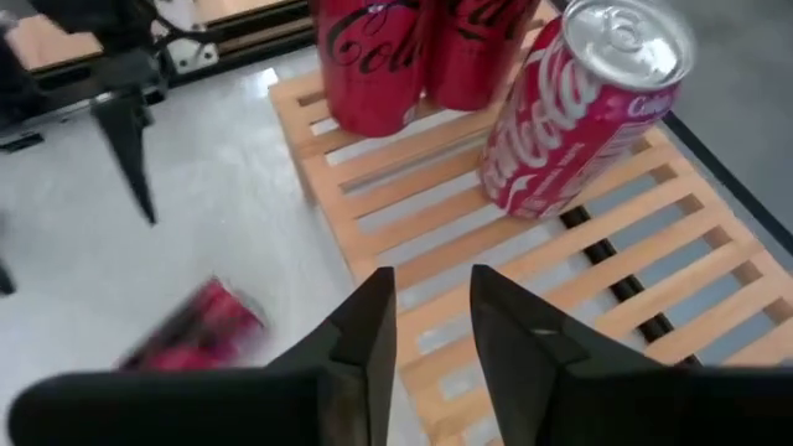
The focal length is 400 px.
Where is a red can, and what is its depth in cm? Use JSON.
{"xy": [369, 30], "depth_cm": 19.3}
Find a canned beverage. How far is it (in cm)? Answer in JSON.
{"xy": [610, 61], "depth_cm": 15.4}
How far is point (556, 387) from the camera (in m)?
0.061
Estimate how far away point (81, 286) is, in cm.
39.2
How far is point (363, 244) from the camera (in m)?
0.250
